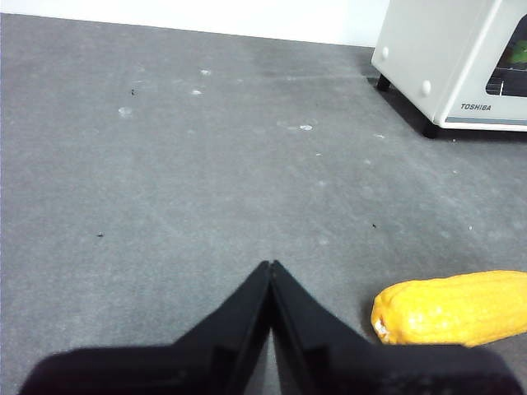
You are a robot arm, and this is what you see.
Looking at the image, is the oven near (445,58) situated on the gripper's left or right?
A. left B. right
B.
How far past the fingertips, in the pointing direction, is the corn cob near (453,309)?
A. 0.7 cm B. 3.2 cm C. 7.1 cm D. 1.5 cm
C.
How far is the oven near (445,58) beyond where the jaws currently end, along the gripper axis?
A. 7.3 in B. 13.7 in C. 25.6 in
B.
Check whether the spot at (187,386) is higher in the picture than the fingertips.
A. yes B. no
B.
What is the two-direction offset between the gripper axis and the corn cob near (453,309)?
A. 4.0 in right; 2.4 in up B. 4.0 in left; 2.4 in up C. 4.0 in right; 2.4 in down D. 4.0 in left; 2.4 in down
C.
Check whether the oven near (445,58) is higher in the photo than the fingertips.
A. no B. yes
B.
